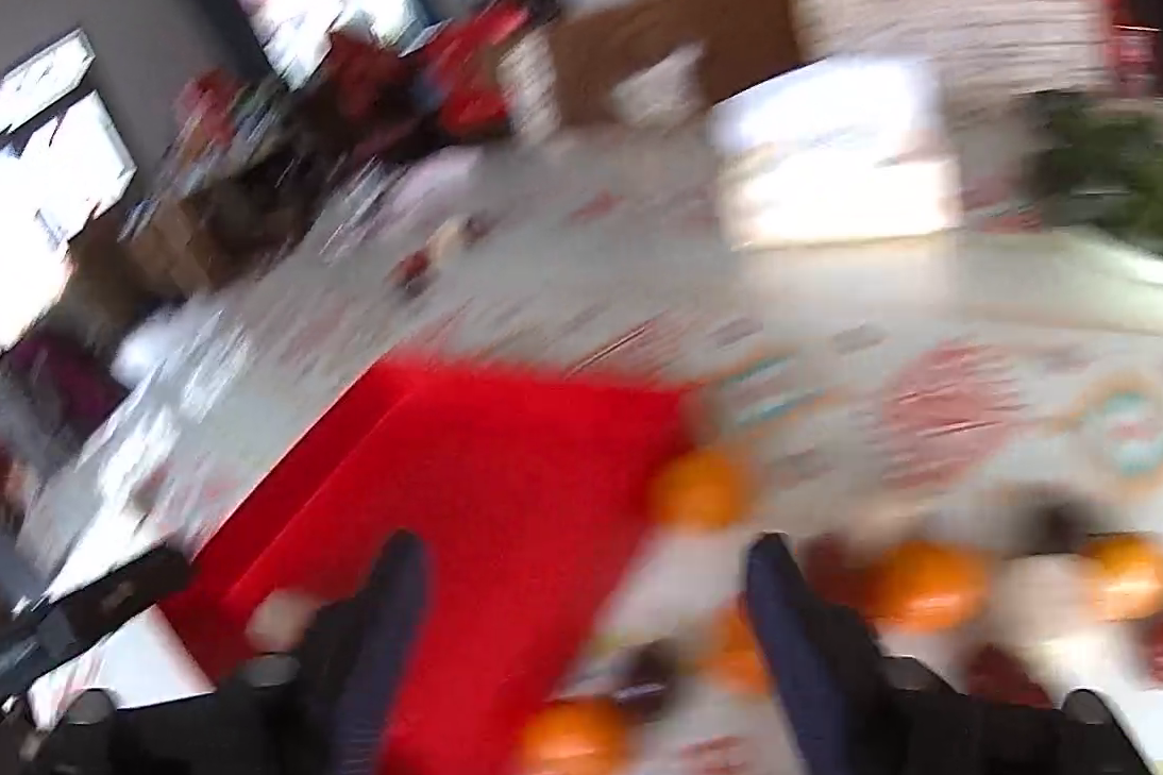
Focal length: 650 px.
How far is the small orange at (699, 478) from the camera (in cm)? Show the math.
True size ≈ 3.2 cm
Endpoints: (699, 450), (699, 529)
Apparent size = 529 − 450 = 79 px
Depth = focal length × true size ÷ apparent size = 650 × 3.2 ÷ 79 = 26.3 cm
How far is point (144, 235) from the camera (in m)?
3.828
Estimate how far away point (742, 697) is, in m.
0.200
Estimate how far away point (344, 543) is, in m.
0.336
